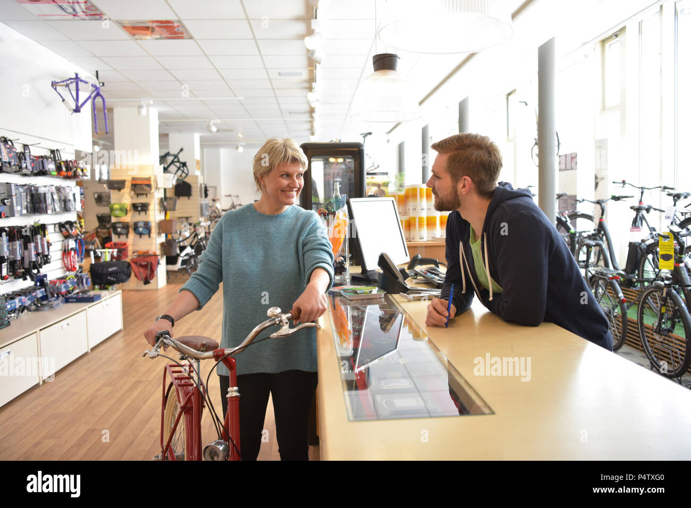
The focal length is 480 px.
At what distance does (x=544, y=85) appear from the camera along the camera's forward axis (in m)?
5.40

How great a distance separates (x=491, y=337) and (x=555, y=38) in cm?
517

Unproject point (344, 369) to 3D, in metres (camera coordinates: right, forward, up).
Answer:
(0.00, 1.34, -0.32)

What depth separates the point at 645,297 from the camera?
4.25 m

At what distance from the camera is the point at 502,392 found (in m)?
1.12

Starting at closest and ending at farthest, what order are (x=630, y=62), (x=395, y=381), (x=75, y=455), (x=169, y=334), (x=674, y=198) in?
(x=395, y=381), (x=169, y=334), (x=75, y=455), (x=674, y=198), (x=630, y=62)

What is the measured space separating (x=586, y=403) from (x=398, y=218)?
88.4 inches

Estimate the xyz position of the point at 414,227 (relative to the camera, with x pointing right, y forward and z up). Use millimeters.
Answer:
(551, 3879, 208)

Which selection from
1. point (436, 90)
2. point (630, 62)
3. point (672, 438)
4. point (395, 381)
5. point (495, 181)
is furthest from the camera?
point (436, 90)

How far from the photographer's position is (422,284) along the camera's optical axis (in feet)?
8.90

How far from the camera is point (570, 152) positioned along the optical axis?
7094 millimetres

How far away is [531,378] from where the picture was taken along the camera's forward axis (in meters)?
1.21

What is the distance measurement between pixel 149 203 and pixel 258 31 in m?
4.86

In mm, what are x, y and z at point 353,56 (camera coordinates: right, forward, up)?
(113, 6648, 2719)

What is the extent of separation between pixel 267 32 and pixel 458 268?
4708 millimetres

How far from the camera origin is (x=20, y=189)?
180 inches

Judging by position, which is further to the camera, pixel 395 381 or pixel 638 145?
pixel 638 145

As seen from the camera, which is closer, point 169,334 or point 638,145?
point 169,334

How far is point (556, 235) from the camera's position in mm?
1688

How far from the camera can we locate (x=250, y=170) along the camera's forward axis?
17438mm

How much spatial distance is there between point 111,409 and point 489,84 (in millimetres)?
7018

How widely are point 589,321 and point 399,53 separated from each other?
531 cm

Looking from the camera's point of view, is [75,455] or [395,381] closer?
[395,381]
